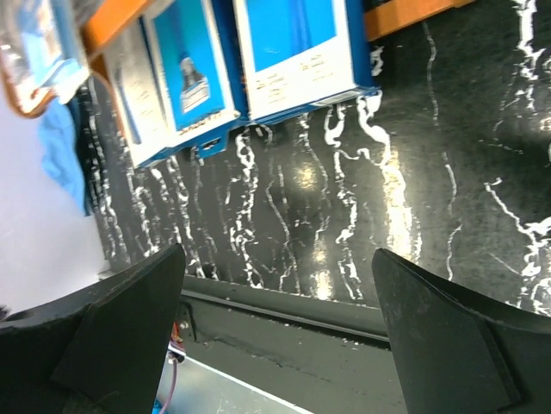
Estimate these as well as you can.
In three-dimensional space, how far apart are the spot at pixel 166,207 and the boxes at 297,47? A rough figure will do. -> 38 cm
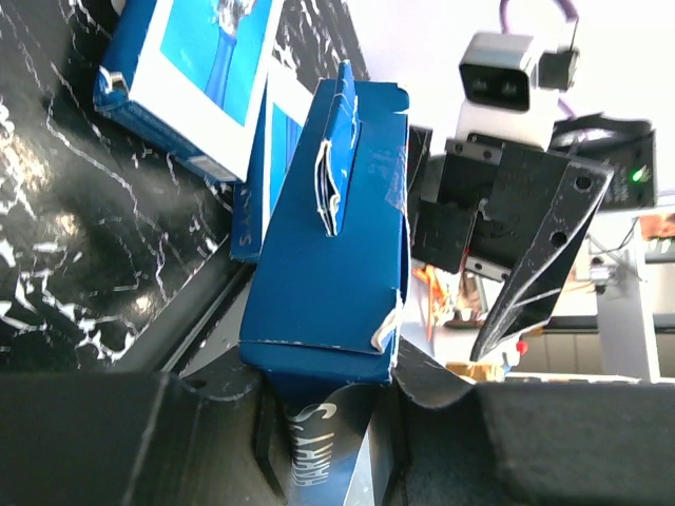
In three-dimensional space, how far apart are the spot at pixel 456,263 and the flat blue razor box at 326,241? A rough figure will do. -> 22 cm
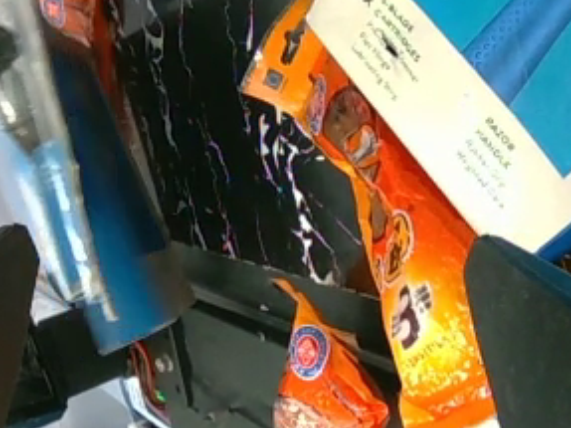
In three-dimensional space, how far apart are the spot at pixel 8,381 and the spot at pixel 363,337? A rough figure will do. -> 26 cm
